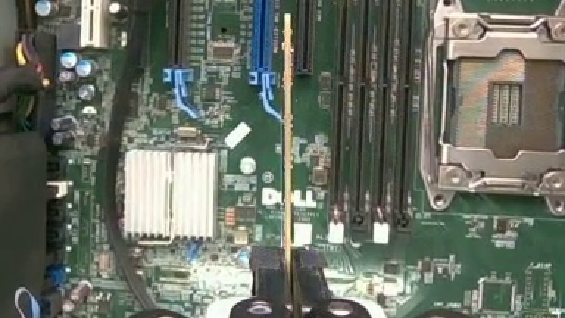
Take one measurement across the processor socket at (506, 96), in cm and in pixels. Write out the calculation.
Real size ≈ 8.3 cm
Edge pixels: (502, 193), (510, 16)
Size in the image = √((510 − 502)² + (193 − 16)²) = 177 px
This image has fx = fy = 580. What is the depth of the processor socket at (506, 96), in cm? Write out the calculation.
Distance = focal length × real size ÷ size in the image = 580 × 8.3 ÷ 177 = 27.2 cm
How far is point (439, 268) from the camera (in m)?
0.279
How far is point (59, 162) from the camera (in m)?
0.289
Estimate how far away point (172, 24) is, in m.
0.283
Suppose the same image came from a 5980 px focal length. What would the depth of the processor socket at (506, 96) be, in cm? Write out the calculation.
Distance = focal length × real size ÷ size in the image = 5980 × 8.3 ÷ 177 = 280.4 cm
